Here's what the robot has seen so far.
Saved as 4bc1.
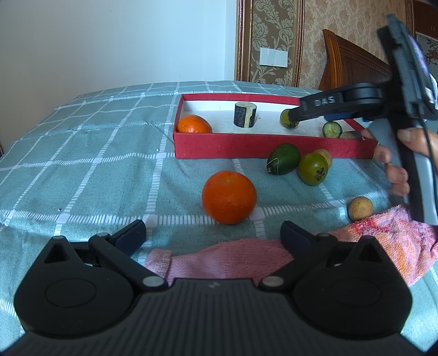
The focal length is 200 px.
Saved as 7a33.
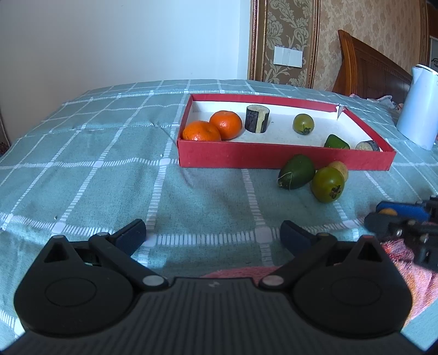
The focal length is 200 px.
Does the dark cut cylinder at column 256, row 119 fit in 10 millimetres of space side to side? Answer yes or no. No.
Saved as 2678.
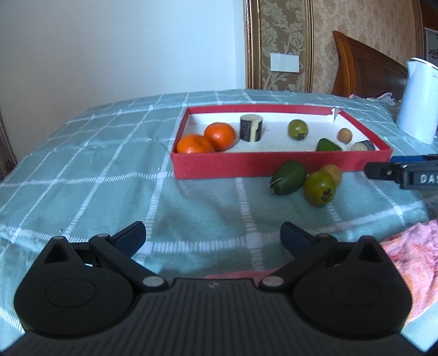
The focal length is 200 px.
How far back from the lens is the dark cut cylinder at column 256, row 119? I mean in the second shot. 277 millimetres.
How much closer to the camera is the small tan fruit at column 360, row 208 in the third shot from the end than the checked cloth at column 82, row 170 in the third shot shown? 111 millimetres.
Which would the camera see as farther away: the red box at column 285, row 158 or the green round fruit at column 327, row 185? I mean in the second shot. The red box.
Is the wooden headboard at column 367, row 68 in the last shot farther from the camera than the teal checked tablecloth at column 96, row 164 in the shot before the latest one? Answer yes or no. Yes.
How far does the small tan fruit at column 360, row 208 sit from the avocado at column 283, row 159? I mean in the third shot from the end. 95 millimetres.
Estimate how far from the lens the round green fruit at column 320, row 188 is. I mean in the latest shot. 170 millimetres.
